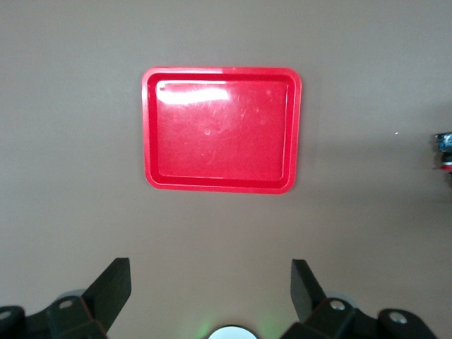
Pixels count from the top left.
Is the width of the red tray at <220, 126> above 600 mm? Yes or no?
no
